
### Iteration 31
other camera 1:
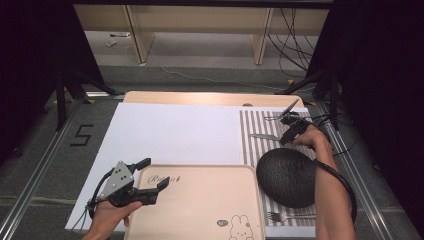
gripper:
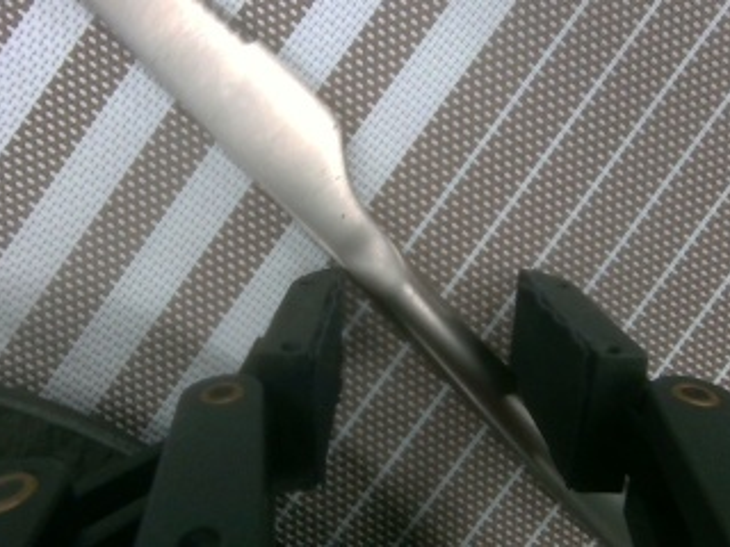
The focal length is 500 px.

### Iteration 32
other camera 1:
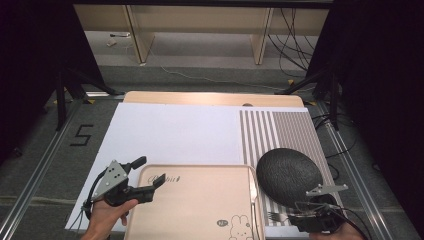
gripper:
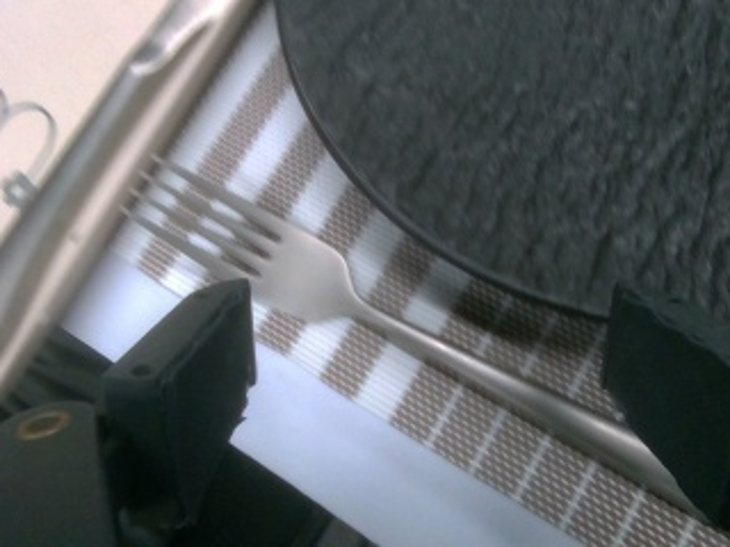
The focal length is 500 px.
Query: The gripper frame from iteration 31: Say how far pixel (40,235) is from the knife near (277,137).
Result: 5.5 centimeters
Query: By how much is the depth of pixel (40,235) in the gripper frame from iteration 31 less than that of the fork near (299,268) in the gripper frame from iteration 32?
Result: 3.8 centimeters
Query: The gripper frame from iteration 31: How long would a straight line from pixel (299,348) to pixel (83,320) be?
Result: 6.7 centimeters
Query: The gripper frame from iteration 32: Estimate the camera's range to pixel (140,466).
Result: 6.8 centimeters
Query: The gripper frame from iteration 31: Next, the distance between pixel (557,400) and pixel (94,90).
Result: 10.9 centimeters
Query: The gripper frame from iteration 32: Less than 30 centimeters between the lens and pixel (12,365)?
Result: yes
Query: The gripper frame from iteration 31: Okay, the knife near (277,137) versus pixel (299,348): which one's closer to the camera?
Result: pixel (299,348)
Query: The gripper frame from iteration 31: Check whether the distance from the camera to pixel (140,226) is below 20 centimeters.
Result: yes
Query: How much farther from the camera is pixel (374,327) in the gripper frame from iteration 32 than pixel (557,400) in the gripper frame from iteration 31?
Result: 6.6 centimeters
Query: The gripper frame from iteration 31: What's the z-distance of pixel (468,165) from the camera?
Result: 10.9 centimeters
